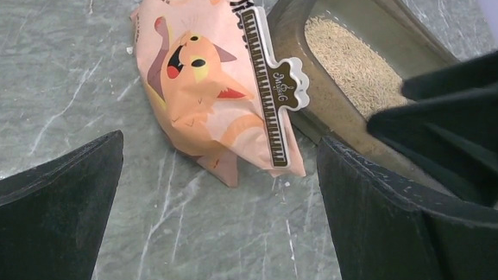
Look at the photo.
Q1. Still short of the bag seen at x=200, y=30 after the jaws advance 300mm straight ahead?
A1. No.

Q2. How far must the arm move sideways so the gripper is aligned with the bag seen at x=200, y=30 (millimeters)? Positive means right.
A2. -26

